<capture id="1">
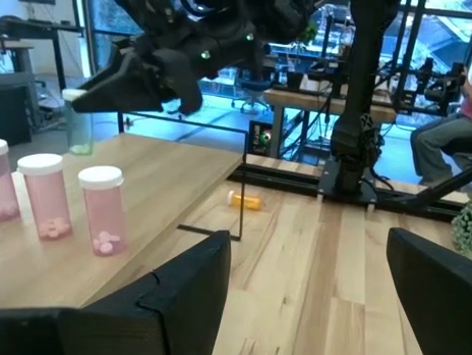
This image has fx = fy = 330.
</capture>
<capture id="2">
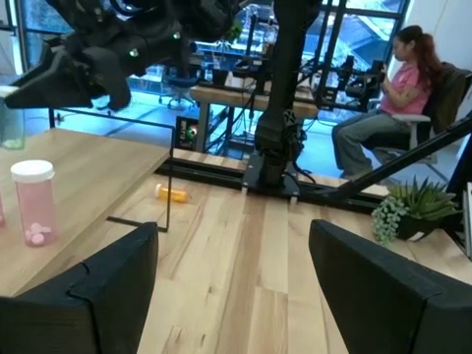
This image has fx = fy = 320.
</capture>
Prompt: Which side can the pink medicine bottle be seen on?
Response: Left.

